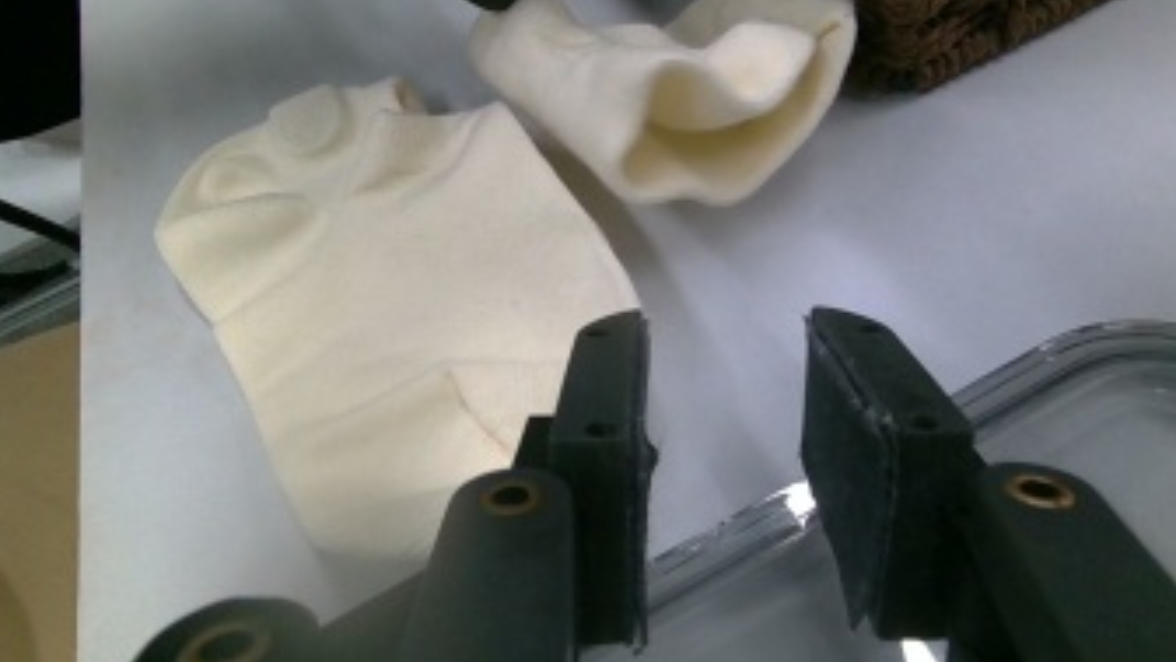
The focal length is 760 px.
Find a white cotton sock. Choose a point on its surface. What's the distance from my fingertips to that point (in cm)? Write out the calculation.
Where the fingertips would meet: pixel (720, 372), depth: about 11.2 cm
White cotton sock: pixel (390, 257), depth: about 16.5 cm
Ahead = object depth - fingertip depth = 16.5 - 11.2 = 5.3 cm
Right of the fingertips: about -6.8 cm
Down from the fingertips: about -2.2 cm
Straight-line distance = sqrt(ahead^2 + right^2 + down^2) = sqrt(5.3^2 + (-6.8)^2 + (-2.2)^2) = 8.9 cm
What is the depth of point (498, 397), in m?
0.133
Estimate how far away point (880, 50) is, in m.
0.171
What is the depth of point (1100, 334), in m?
0.135
